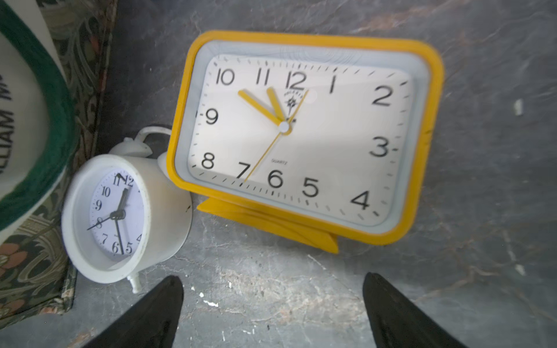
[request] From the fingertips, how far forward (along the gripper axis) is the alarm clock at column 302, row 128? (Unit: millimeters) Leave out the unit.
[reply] 58
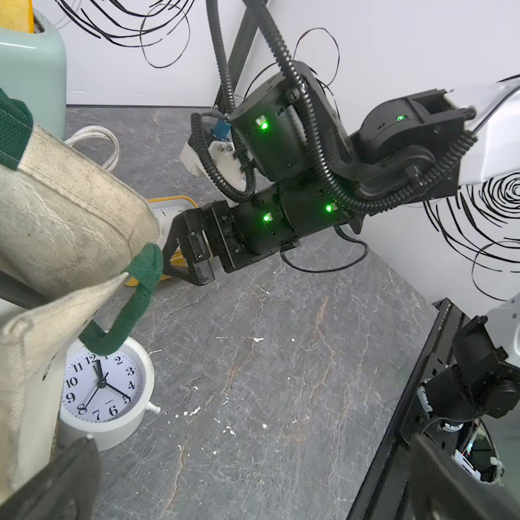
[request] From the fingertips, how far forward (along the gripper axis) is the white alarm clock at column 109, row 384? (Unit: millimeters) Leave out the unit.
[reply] 154
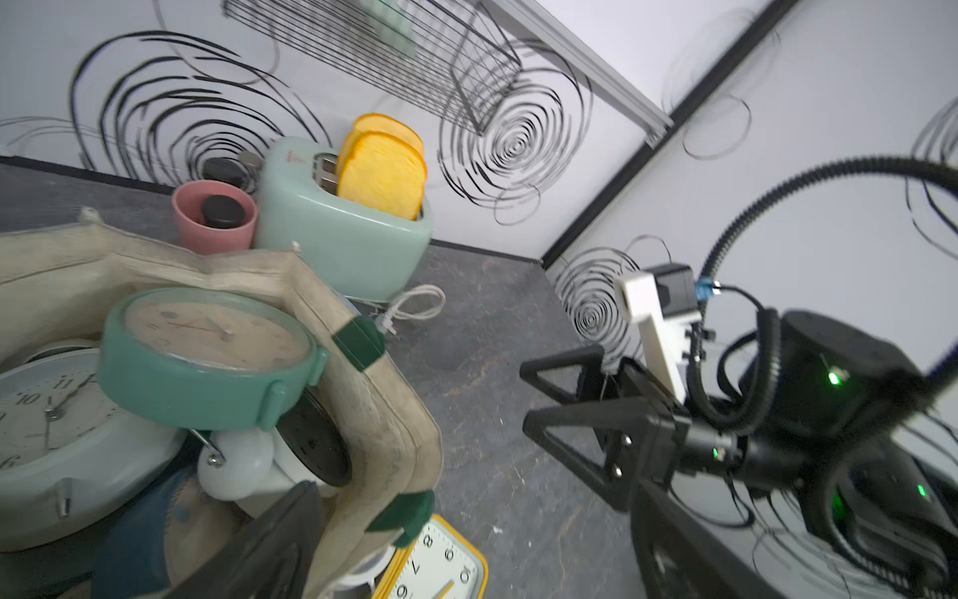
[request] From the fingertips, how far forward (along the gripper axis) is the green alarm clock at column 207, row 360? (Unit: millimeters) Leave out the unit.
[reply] 111
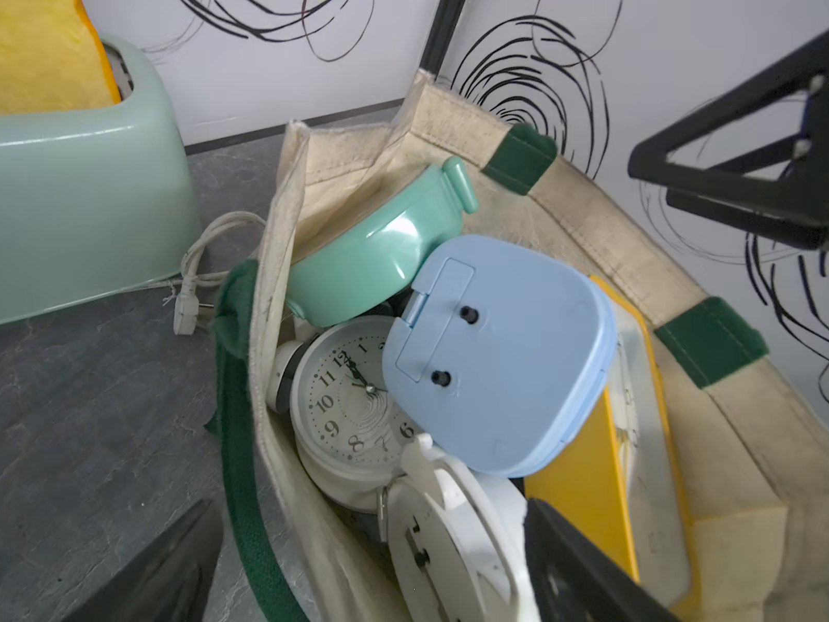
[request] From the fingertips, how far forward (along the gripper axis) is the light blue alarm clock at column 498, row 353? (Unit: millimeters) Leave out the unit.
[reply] 59
